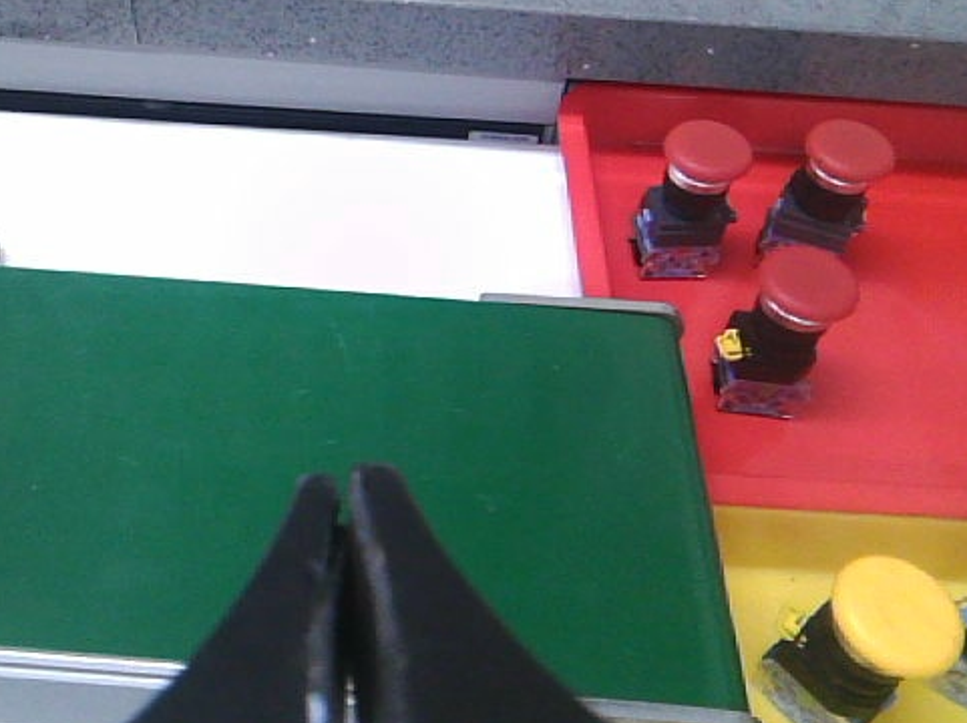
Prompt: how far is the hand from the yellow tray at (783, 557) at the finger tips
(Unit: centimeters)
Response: Approximately 32.8cm

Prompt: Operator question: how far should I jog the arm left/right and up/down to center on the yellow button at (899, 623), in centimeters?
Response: 16.5cm right, 13.3cm down

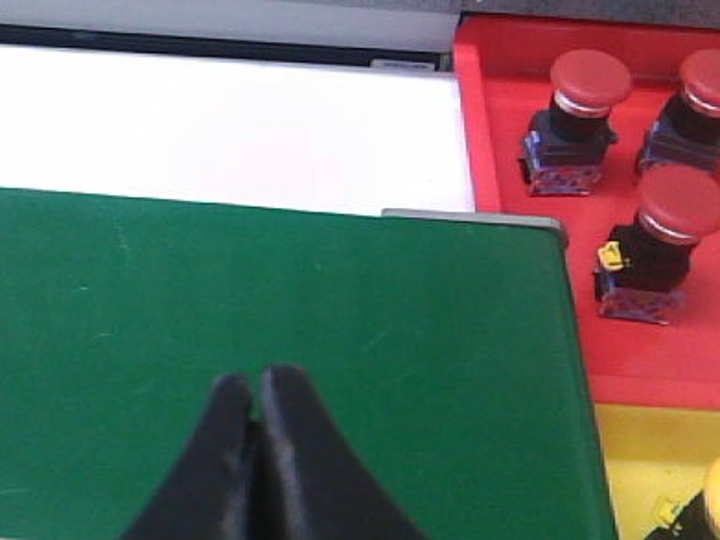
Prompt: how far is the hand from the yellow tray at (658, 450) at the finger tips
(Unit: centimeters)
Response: Approximately 32.7cm

